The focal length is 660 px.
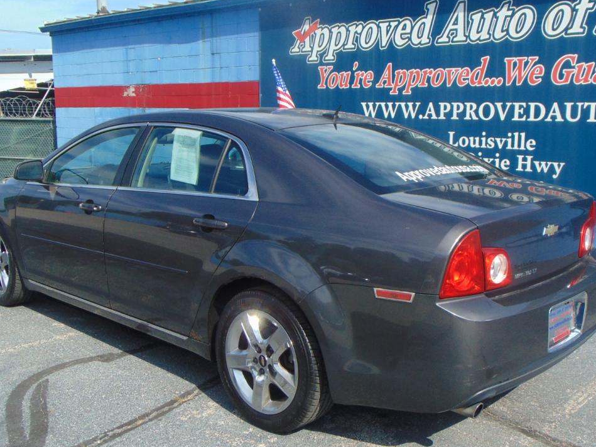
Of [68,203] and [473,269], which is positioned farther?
[68,203]

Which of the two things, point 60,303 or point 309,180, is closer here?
point 309,180

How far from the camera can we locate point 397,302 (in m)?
2.79

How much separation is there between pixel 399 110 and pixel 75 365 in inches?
224

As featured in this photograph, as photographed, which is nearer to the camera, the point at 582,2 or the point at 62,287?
the point at 62,287

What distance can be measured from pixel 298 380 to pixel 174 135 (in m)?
1.72

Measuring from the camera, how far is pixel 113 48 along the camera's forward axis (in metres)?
12.4

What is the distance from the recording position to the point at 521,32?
739cm

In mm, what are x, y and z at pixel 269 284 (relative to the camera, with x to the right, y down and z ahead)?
(-142, 302, 3261)

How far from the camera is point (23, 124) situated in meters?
13.3

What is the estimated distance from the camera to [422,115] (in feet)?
27.4

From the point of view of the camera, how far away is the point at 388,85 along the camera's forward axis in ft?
28.4

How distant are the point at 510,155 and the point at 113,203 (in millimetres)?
5111

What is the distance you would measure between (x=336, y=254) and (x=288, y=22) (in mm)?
7363

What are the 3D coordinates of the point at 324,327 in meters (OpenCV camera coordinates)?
(0.12, 0.47, 3.00)

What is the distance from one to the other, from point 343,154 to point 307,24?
6438 mm

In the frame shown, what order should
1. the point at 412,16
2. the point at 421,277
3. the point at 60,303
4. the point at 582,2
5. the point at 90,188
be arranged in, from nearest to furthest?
the point at 421,277
the point at 90,188
the point at 60,303
the point at 582,2
the point at 412,16

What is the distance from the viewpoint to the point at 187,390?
12.7 feet

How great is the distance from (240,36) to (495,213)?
26.9 ft

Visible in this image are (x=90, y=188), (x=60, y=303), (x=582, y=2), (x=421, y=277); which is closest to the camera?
(x=421, y=277)

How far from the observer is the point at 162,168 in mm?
4010

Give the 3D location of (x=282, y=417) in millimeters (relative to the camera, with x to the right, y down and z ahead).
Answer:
(-74, 953, 3240)

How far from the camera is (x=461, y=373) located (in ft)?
8.97
